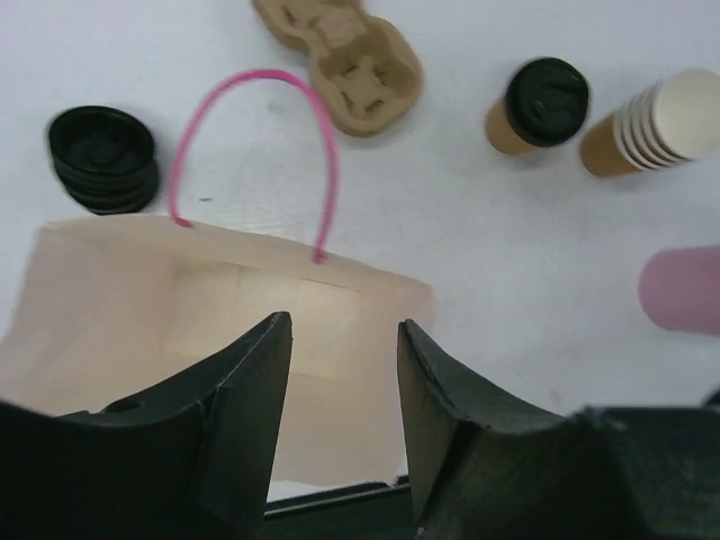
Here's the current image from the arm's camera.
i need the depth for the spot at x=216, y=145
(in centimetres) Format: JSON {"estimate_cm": 48.9}
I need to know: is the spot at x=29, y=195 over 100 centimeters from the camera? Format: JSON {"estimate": false}
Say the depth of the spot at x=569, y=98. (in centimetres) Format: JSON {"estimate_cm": 43.1}
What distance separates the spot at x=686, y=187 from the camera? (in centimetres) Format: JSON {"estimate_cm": 56.2}
